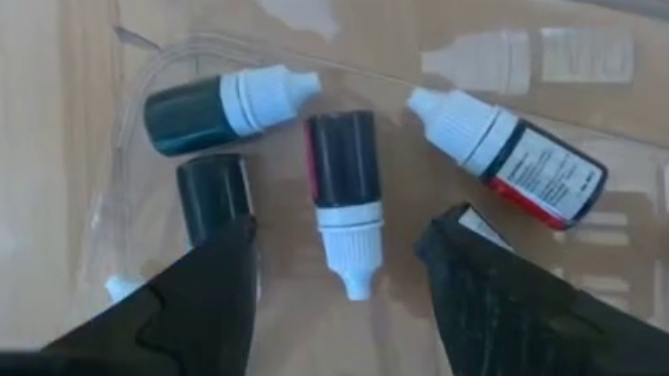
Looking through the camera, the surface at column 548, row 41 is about 14 centimetres away.
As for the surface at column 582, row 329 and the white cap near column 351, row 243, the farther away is the white cap near column 351, row 243.
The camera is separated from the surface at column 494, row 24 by 14 centimetres.
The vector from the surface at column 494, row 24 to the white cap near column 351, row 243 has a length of 7 centimetres.
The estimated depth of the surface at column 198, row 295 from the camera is 7 centimetres.
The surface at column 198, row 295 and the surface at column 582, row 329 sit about 5 centimetres from each other.
